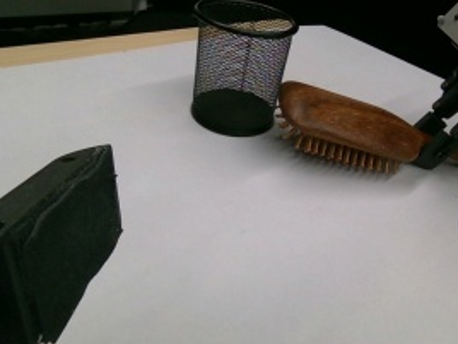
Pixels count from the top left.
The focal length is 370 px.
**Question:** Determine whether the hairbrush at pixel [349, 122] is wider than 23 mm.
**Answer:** Yes.

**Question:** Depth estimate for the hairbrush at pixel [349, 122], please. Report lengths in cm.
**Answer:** Approx. 31.5 cm.

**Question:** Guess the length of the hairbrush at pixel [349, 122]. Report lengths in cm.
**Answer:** Approx. 13.0 cm.

